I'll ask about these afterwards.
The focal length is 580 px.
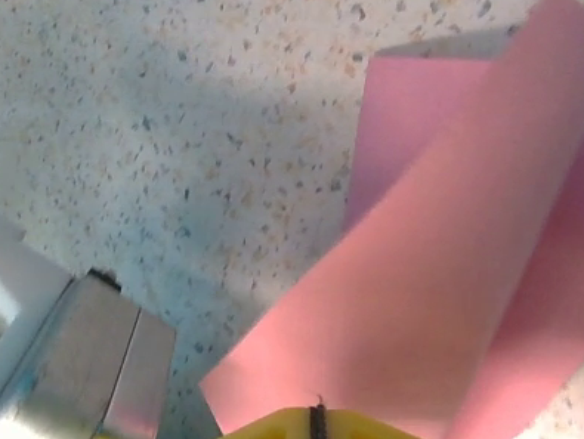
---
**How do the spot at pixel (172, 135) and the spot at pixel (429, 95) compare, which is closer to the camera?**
the spot at pixel (429, 95)

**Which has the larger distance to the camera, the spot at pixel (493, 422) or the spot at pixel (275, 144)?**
the spot at pixel (275, 144)

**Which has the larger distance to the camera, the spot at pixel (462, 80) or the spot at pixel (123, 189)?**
the spot at pixel (123, 189)

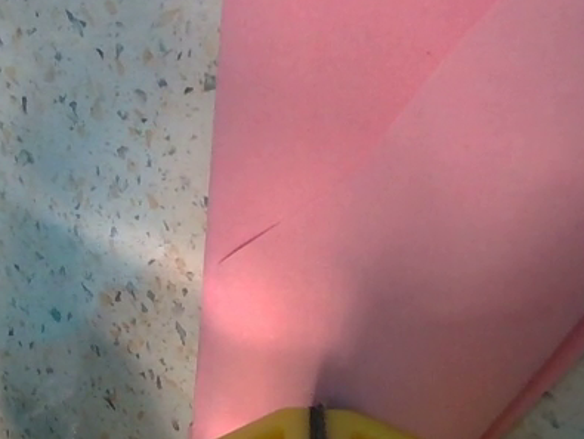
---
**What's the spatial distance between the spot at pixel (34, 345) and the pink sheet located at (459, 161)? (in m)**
about 0.12 m

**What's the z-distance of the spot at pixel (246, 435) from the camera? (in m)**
about 0.08 m

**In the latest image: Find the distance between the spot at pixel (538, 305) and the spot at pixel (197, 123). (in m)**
about 0.06 m

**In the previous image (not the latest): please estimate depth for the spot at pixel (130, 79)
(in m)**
about 0.20 m

